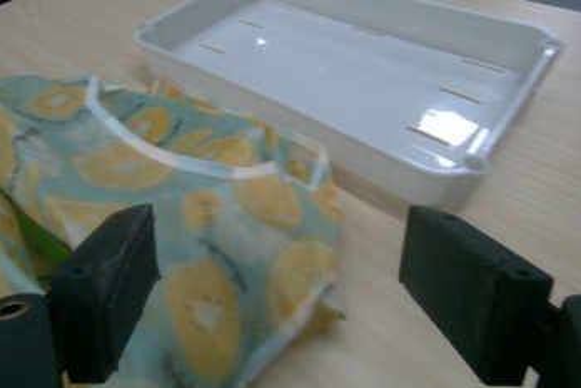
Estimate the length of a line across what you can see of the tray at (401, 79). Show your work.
True size ≈ 31.5 cm
Opposite edges: (136, 36), (509, 122)
Size in pixels = sqrt((509 - 136)^2 + (122 - 36)^2) = 383 px
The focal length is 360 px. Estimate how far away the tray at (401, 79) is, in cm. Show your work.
Distance = focal length * true size / size in pixels = 360 * 31.5 / 383 = 29.6 cm
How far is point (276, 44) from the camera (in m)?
0.38
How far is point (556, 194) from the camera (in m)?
0.24
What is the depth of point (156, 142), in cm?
24.5
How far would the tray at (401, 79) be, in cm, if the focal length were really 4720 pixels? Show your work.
Distance = focal length * true size / size in pixels = 4720 * 31.5 / 383 = 388.2 cm
